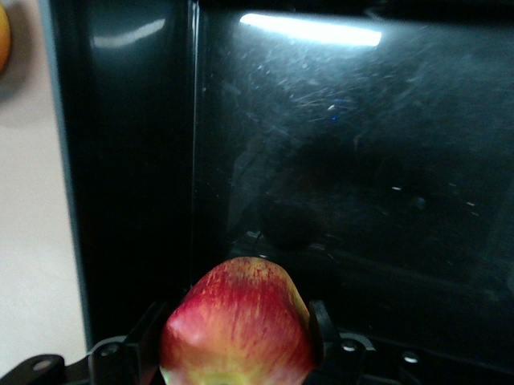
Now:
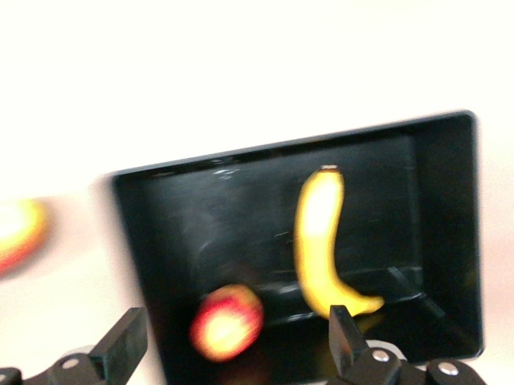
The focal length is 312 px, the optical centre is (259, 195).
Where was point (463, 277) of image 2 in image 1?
out of view
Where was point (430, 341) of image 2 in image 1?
out of view
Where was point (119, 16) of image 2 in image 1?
out of view
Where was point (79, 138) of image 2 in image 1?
out of view
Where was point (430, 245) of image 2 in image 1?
out of view
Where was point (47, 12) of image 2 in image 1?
out of view
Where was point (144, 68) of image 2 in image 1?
out of view
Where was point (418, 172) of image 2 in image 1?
out of view
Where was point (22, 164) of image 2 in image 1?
out of view
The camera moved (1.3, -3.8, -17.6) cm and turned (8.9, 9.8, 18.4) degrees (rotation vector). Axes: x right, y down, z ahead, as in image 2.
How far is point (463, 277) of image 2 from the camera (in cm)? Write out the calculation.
In image 1: out of view, so can't triangulate
Depth ≈ 32.4 cm
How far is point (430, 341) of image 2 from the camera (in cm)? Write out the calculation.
In image 1: out of view, so can't triangulate
Depth ≈ 33.8 cm
